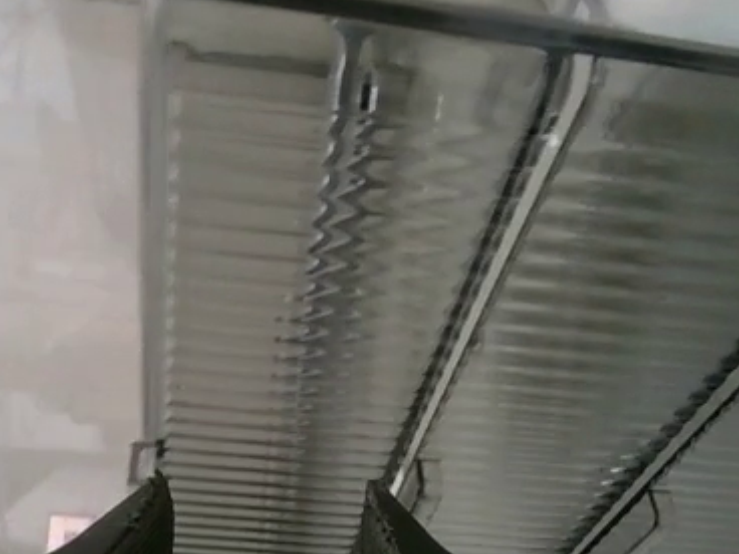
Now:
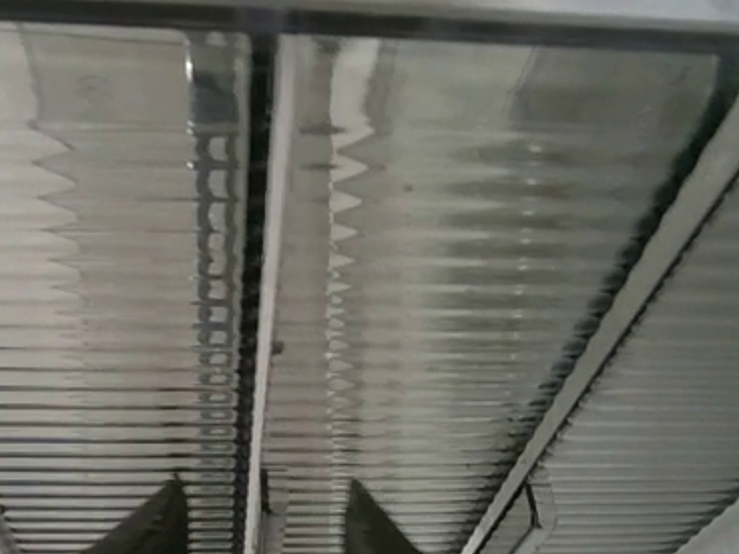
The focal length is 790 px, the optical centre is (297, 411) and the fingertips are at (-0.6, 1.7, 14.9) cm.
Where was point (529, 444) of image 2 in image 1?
[663, 451]
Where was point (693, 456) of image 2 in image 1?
out of view
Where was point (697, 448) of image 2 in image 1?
out of view
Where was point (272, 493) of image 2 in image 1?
[426, 483]
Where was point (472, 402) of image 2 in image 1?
[619, 406]
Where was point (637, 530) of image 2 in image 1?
out of view
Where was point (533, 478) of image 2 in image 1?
[655, 484]
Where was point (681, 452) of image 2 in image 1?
out of view
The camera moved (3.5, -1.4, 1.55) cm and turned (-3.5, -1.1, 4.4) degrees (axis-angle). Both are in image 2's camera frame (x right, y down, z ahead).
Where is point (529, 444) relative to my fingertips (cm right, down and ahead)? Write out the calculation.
In image 1: (663, 451)
Lens distortion: small
Without the rotation = (663, 451) rotated by (3.5, 1.1, -4.4) degrees = (682, 374)
Disparity in x = 682 − 529 = 153 px
Pixels from centre = 682 − 297 = 385 px
Depth = (focal length × move right − pixels from centre × move ahead) ÷ disparity = (790 × 3.5 − 385 × 1.55) ÷ 153 = (2765 − 596.75) ÷ 153 = 2168.25 ÷ 153 = 14.2 cm
Right of the camera = (x − centre x) × depth ÷ focal length = (529 − 297) × 14.2 ÷ 790 = 4.2 cm
Down from the camera = (y − centre y) × depth ÷ focal length = (444 − 411) × 14.2 ÷ 790 = 0.6 cm
From the fingertips = (right, down, depth) − fingertips = (4.2, 0.6, 14.2) − (-0.6, 1.7, 14.9) = (4.8, -1.1, -0.7) cm
Would the fingertips close on that exact spot? maybe
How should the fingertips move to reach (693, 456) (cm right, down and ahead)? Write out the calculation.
In image 1: out of view, so can't triangulate
Depth ≈ 15.2 cm
Right of the camera = (x − centre x) × depth ÷ focal length = (693 − 297) × 15.2 ÷ 790 = 7.6 cm
Down from the camera = (y − centre y) × depth ÷ focal length = (456 − 411) × 15.2 ÷ 790 = 0.9 cm
From the fingertips = (right, down, depth) − fingertips = (7.6, 0.9, 15.2) − (-0.6, 1.7, 14.9) = (8.2, -0.8, 0.3) cm
Would the fingertips close on that exact spot? no
